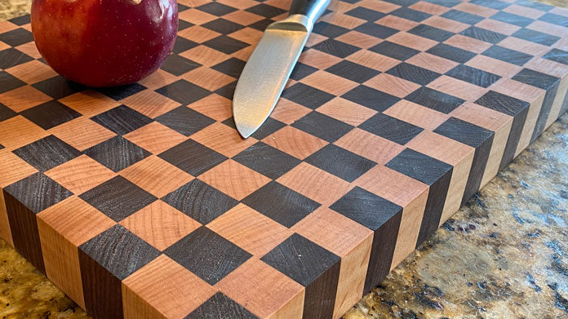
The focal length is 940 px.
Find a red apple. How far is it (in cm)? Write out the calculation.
Position in the image: (104, 15)
Edges: (30, 17), (177, 15)
Span in the image = √((177 - 30)² + (17 - 15)²) = 147 px
True span ≈ 7.8 cm
Depth = focal length × true span / span in the image = 940 × 7.8 / 147 = 49.9 cm
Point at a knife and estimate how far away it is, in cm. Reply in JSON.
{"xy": [279, 52], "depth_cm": 54.8}
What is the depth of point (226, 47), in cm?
57.5
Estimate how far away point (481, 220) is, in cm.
48.3
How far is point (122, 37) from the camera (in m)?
0.491
